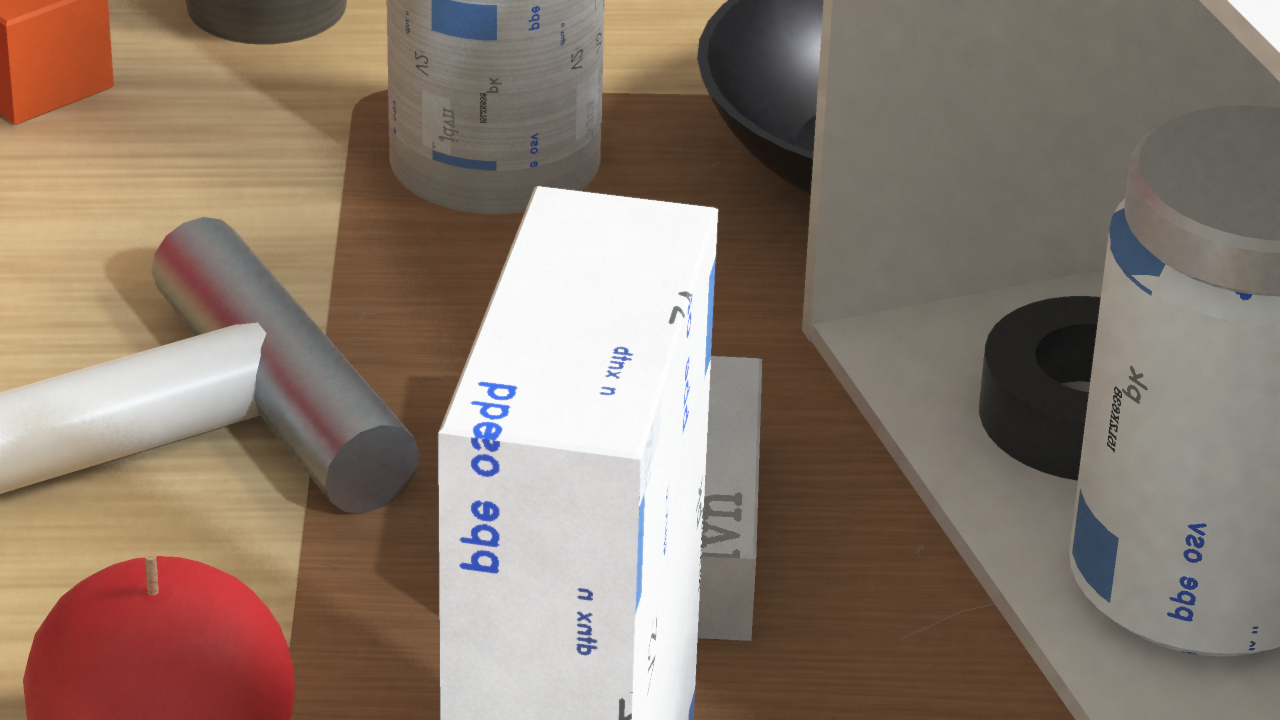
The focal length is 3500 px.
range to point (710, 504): 86.5 cm
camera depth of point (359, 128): 105.8 cm
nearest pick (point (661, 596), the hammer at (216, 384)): point (661, 596)
